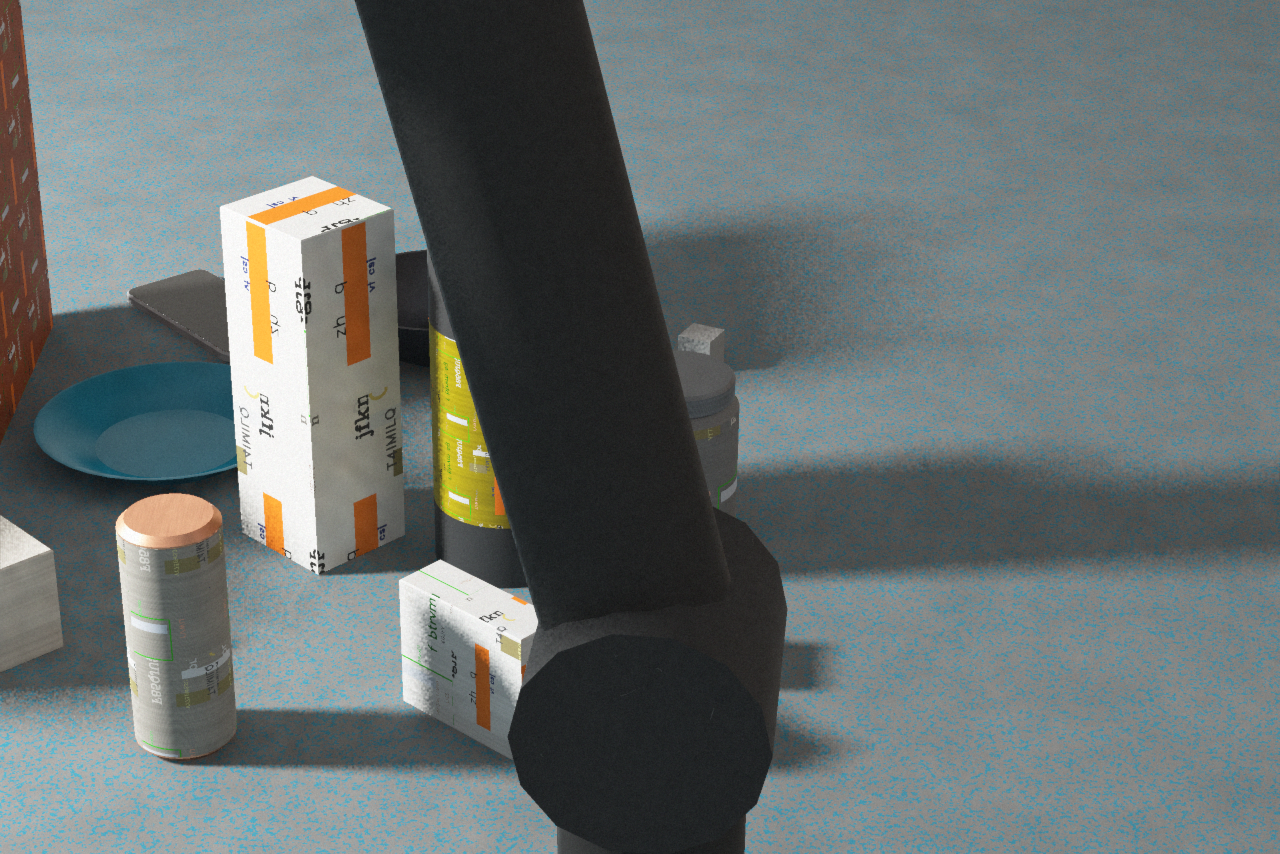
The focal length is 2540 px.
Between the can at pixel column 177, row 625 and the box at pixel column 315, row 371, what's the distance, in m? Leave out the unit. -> 0.21
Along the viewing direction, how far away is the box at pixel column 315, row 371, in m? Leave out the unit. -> 1.44
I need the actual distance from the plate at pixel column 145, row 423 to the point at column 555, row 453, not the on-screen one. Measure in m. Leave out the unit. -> 0.74
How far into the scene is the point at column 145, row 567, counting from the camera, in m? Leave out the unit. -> 1.27
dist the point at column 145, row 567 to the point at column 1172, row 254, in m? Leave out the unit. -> 0.96
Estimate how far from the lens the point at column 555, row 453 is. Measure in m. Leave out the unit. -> 0.97
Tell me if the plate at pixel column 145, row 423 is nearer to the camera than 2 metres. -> Yes.
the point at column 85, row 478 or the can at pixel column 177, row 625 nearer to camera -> can at pixel column 177, row 625
